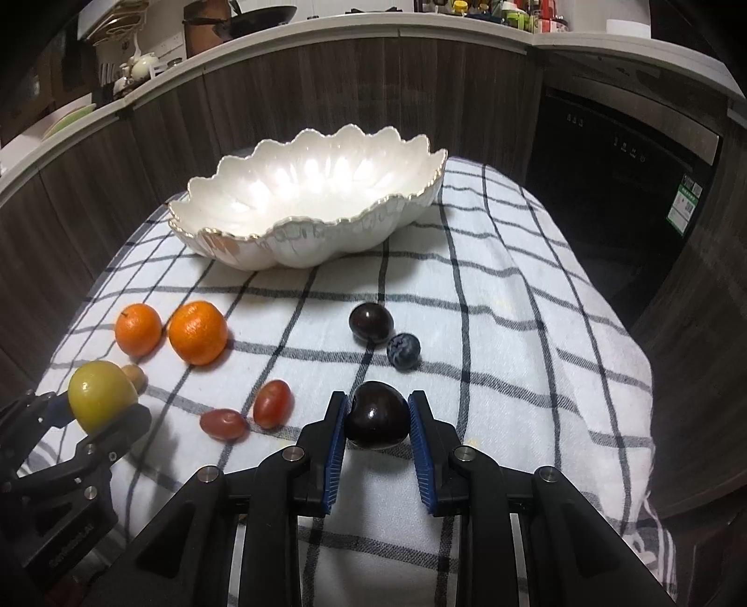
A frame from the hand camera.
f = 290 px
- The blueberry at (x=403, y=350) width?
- Approximately 2 cm
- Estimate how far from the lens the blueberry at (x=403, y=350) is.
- Approximately 16 cm
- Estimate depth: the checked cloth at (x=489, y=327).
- Approximately 18 cm
